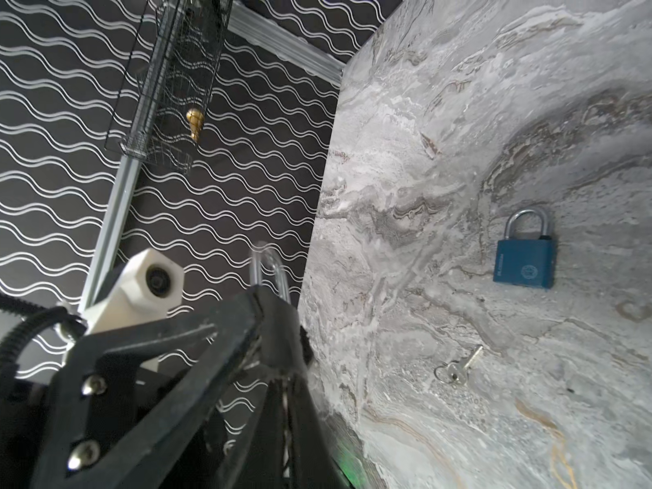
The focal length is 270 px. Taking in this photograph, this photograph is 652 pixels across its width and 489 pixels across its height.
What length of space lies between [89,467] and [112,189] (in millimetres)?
515

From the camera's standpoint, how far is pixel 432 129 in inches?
14.68

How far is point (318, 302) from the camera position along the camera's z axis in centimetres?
52.0

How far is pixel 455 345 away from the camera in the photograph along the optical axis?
0.286 metres

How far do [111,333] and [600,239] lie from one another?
0.298 metres

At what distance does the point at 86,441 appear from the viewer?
0.239ft

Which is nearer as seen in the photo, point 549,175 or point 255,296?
point 255,296

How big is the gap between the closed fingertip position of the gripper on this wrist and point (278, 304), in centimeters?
2.9

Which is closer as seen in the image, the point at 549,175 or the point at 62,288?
the point at 549,175

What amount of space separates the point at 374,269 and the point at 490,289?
0.158 metres

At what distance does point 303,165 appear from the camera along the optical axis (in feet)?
2.223

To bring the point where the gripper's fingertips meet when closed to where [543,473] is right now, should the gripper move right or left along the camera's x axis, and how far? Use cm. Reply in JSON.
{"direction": "right", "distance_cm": 16.1}

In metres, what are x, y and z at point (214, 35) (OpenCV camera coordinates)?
(-0.226, -0.394, 0.514)

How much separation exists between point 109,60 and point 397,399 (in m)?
0.714

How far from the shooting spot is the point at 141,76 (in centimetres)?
49.1

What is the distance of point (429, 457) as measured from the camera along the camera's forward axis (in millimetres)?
282

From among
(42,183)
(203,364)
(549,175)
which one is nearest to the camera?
(203,364)

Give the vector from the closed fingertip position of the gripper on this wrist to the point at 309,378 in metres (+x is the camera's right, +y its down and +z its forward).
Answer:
(-0.017, 0.172, 0.393)

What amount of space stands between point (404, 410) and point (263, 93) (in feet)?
2.099

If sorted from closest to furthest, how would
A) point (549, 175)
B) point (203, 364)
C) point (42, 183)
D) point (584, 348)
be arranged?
point (203, 364) < point (584, 348) < point (549, 175) < point (42, 183)

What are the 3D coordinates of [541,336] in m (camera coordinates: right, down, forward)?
(0.159, 0.064, 0.233)

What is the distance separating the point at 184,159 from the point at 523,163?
0.547 metres

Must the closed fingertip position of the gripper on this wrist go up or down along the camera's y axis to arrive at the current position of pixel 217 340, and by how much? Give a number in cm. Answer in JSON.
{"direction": "up", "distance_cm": 1.9}

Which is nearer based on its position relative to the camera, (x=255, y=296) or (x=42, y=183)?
(x=255, y=296)

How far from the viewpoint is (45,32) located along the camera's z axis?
1.362 ft

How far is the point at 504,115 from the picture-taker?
29.6cm

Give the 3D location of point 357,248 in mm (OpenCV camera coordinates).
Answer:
(46, 5, 453)
